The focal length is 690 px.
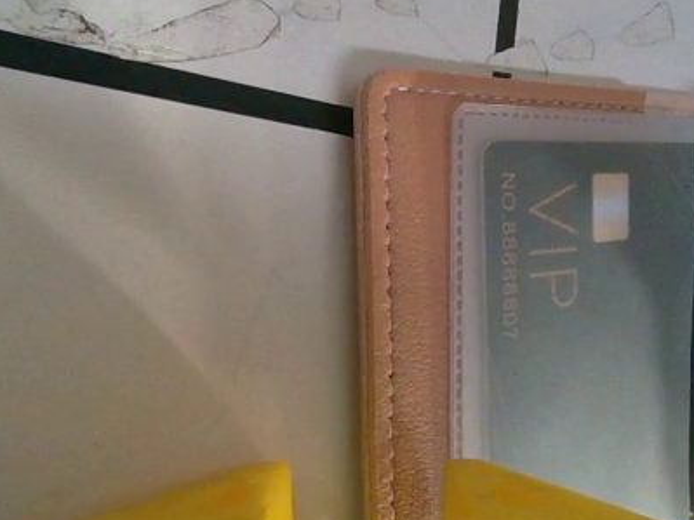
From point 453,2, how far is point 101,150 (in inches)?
2.24

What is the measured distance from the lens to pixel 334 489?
9.9 cm

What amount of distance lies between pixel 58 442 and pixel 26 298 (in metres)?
0.02

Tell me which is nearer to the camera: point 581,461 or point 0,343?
point 0,343

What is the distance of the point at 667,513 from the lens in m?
0.13

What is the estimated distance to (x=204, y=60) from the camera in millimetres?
85

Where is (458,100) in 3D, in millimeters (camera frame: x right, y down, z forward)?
(16, -23, 97)

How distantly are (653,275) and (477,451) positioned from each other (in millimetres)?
45

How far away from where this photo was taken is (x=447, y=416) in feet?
0.32

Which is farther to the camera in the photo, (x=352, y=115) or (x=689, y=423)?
(x=689, y=423)

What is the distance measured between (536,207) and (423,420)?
0.04m

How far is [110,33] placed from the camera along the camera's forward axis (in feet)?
0.26

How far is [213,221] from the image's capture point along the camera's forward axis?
8.7cm

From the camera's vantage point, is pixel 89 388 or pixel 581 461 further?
pixel 581 461

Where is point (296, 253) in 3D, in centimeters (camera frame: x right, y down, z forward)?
(-0.7, -0.1, 9.3)

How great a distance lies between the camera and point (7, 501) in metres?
0.08

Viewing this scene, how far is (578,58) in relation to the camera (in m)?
0.12

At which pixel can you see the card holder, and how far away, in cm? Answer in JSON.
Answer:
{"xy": [402, 341], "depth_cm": 9.5}
